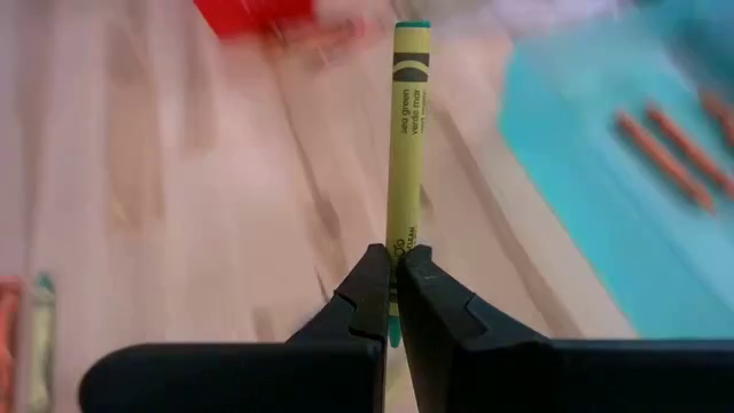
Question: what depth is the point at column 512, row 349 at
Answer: That's 4.7 cm.

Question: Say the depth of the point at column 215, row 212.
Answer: Close to 25.4 cm.

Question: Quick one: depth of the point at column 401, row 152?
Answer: The point at column 401, row 152 sits about 9.3 cm away.

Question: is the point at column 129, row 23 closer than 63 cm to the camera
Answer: Yes.

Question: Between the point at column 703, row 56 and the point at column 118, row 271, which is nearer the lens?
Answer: The point at column 118, row 271, by the look of it.

